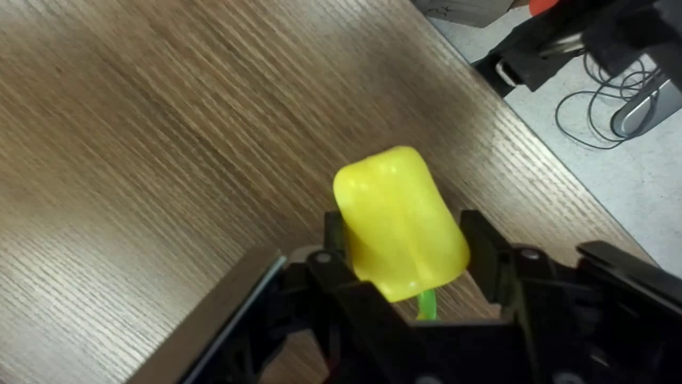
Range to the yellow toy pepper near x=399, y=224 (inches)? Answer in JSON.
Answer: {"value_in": 5.9}
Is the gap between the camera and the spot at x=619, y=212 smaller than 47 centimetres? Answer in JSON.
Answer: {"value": false}
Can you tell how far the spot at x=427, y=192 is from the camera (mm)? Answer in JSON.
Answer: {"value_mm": 153}
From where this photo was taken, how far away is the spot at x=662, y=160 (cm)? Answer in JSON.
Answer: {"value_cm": 89.6}
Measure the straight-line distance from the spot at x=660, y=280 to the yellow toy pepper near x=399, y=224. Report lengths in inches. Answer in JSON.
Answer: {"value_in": 3.1}
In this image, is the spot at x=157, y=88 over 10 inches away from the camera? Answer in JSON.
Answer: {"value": false}
